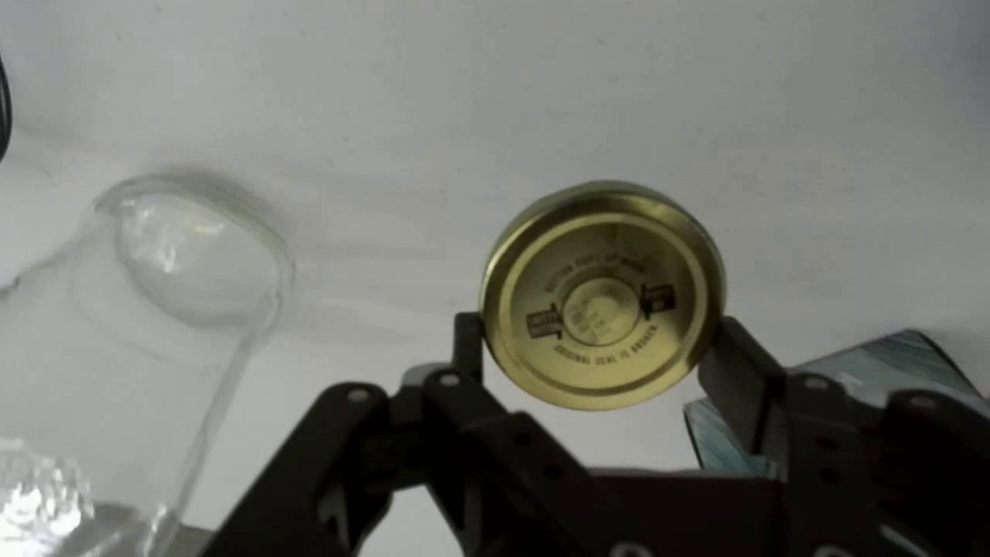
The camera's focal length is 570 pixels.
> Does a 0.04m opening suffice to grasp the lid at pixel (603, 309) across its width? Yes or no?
no
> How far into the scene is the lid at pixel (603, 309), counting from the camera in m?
0.149m
